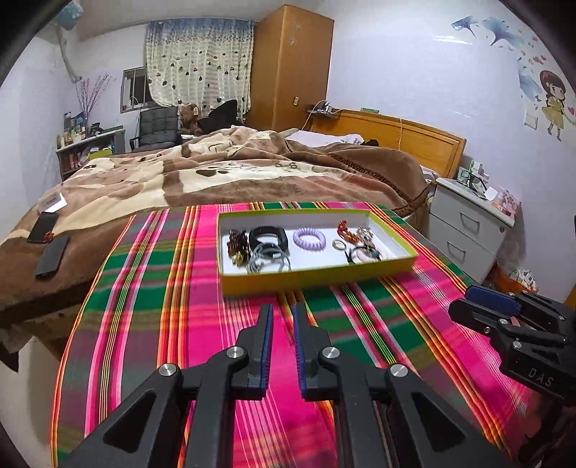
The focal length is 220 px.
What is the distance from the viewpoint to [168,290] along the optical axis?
23.1 cm

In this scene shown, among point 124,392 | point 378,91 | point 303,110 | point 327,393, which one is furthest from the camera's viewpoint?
point 303,110

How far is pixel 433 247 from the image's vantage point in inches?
15.16

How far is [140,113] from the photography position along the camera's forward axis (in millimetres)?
1673

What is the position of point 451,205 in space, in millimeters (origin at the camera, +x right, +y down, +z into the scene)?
(708, -199, 734)

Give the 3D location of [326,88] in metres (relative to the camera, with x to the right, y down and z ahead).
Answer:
(0.417, -1.654, 1.774)

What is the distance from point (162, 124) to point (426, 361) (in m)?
2.661

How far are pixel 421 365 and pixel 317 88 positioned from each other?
2343mm

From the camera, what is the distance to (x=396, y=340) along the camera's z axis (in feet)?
0.668

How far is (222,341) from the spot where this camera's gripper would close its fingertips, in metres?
0.096

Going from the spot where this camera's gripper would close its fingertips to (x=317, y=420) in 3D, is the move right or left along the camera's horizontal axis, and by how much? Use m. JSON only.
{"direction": "right", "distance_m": 0.025}

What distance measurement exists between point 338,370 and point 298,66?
7.565 ft

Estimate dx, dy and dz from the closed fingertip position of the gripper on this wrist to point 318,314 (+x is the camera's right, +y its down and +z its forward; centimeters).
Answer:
(3.5, 3.3, 9.8)

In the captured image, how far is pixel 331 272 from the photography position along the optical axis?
0.826 ft

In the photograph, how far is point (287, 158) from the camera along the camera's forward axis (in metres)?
1.177

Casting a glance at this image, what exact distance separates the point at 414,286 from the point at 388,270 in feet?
0.166

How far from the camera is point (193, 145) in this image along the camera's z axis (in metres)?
1.124

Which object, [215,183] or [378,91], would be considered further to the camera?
[378,91]

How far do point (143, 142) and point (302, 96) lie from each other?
170.3 centimetres

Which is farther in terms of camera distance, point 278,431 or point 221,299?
point 221,299

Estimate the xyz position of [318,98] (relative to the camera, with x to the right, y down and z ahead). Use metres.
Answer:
(0.332, -1.531, 1.811)

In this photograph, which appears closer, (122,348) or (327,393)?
(327,393)

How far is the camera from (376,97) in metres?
1.333

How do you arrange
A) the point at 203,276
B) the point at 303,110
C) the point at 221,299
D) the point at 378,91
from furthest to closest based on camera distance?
the point at 303,110 > the point at 378,91 > the point at 203,276 > the point at 221,299

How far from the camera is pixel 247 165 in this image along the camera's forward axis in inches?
38.14

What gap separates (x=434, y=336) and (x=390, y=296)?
0.081 meters

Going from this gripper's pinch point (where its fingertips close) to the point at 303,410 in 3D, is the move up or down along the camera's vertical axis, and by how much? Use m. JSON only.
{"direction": "down", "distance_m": 0.091}
